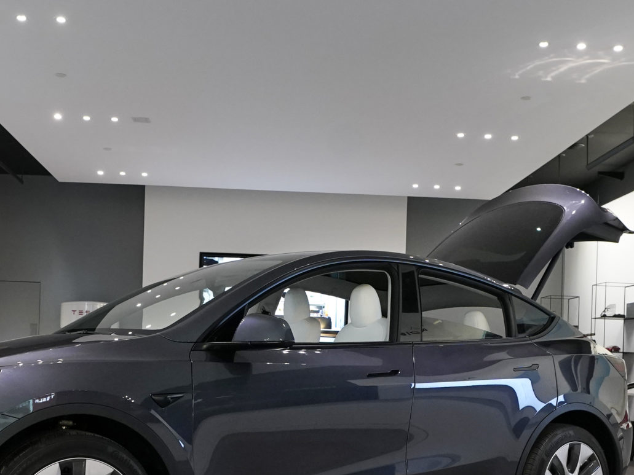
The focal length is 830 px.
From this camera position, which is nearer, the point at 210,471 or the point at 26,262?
the point at 210,471

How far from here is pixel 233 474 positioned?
2957mm

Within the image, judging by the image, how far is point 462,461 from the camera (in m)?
3.54

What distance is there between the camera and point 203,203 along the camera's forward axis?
13.0 meters

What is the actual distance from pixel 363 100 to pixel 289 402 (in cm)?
554

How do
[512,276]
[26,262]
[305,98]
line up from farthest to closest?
[26,262] > [305,98] > [512,276]

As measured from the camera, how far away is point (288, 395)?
10.2 ft

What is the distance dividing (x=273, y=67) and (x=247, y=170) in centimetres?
398

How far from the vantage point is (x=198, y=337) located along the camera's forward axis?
3052 mm

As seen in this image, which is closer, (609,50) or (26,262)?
(609,50)

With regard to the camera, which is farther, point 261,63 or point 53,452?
point 261,63

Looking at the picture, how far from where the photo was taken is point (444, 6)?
6.15 metres

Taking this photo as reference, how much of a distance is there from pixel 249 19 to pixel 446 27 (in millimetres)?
1478

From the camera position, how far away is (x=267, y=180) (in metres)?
11.9

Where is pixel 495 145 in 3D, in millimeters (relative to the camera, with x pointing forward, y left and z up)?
(9823, -2056, 1031)

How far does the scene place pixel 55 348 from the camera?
9.48ft

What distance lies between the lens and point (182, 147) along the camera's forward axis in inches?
405

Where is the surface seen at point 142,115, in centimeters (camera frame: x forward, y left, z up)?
(900, 186, 126)

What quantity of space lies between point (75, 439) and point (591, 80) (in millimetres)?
6184

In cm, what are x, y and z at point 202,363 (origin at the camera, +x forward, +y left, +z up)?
(300, 42, -46)

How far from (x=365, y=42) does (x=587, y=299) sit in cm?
670

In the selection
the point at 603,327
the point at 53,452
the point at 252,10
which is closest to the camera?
the point at 53,452

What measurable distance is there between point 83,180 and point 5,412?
1043 centimetres
